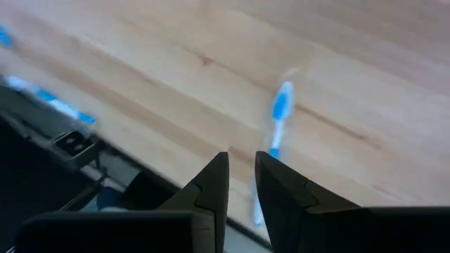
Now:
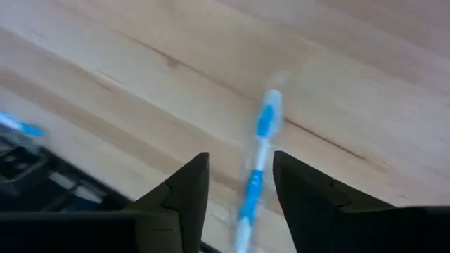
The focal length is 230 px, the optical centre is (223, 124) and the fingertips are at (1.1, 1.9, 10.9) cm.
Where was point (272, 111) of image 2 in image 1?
[286, 99]
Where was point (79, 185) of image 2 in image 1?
[120, 164]
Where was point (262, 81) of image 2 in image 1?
[277, 75]
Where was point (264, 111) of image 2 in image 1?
[279, 99]
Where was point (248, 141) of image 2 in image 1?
[265, 123]
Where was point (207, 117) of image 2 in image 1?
[232, 105]
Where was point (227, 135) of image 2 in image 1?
[248, 119]
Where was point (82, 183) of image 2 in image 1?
[124, 161]
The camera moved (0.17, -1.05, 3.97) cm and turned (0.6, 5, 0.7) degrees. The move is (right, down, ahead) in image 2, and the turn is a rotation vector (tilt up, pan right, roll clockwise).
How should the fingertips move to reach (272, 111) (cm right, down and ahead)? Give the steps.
Match in image 1: (286, 99)
Lens distortion: small
Without the rotation = (286, 99) rotated by (-0.6, -5, -0.7) degrees = (265, 101)
Disparity in y = 101 - 111 = -10 px
Pixels from centre = 101 - 124 = -23 px
Depth = (focal length × move down - pixels from centre × move ahead) / disparity = (230 × (-1.05) - (-23) × 3.97) / (-10) = (-241.5 - (-91.31)) / (-10) = -150.19 / (-10) = 15.0 cm
Right of the camera = (x - centre x) × depth / focal length = (272 - 223) × 15.0 / 230 = 3.2 cm
Down from the camera = (y - centre y) × depth / focal length = (111 - 124) × 15.0 / 230 = -0.8 cm
From the fingertips = (right, down, depth) - fingertips = (3.2, -0.8, 15.0) - (1.1, 1.9, 10.9) = (2.1, -2.7, 4.1) cm
Would closing now pinch that exact spot? no
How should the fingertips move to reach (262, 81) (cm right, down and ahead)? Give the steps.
Match in image 1: (277, 75)
Lens distortion: small
Without the rotation = (277, 75) rotated by (-0.6, -5, -0.7) degrees = (256, 78)
Disparity in x = 256 - 262 = -6 px, too small to triangulate
Depth by eye ≈ 14.5 cm
Right of the camera = (x - centre x) × depth / focal length = (262 - 223) × 14.5 / 230 = 2.5 cm
Down from the camera = (y - centre y) × depth / focal length = (81 - 124) × 14.5 / 230 = -2.7 cm
From the fingertips = (right, down, depth) - fingertips = (2.5, -2.7, 14.5) - (1.1, 1.9, 10.9) = (1.4, -4.6, 3.6) cm
Would closing now pinch that exact spot? no
